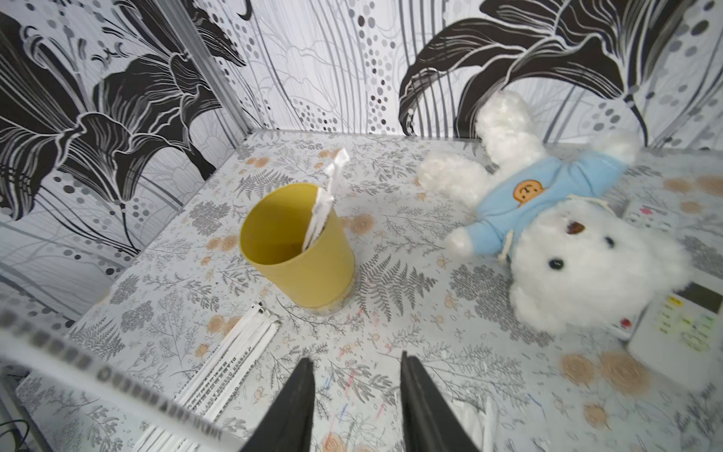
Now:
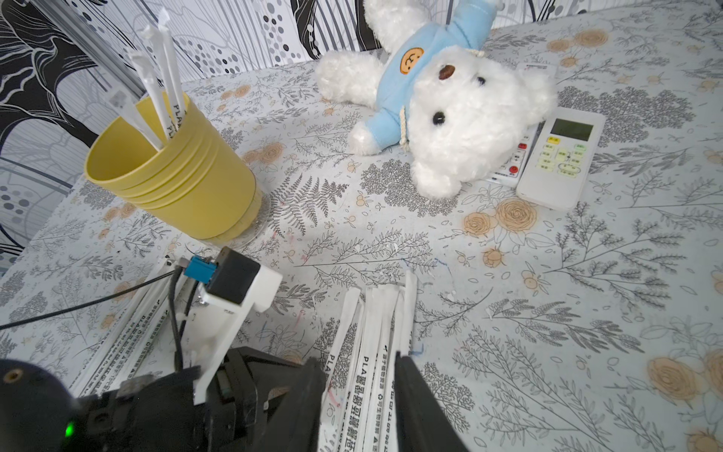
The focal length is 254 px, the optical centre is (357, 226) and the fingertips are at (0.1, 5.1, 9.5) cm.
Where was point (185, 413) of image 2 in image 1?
out of view
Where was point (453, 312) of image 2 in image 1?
out of view
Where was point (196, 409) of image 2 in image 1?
out of view
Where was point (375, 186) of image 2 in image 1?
[465, 290]
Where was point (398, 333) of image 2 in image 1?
out of view
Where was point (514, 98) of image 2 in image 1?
[645, 268]
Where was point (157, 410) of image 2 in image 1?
out of view
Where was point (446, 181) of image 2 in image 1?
[550, 318]
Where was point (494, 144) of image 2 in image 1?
[616, 307]
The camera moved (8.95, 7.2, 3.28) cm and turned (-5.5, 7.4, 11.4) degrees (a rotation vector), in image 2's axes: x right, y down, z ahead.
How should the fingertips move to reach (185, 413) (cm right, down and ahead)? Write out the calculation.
In image 1: out of view, so can't triangulate
Estimated depth ≈ 16.1 cm
Right of the camera ≈ -11.0 cm
Down from the camera ≈ 11.1 cm
Offset = (right, down, depth) − fingertips = (-11.0, 11.1, 16.1) − (0.1, 5.1, 9.5) = (-11.1, 6.0, 6.6) cm
Between the fingers? no
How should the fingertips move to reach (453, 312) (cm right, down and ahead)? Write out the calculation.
In image 1: out of view, so can't triangulate
Estimated depth ≈ 24.9 cm
Right of the camera ≈ 9.4 cm
Down from the camera ≈ 7.9 cm
Offset = (right, down, depth) − fingertips = (9.4, 7.9, 24.9) − (0.1, 5.1, 9.5) = (9.3, 2.8, 15.4) cm
Between the fingers? no
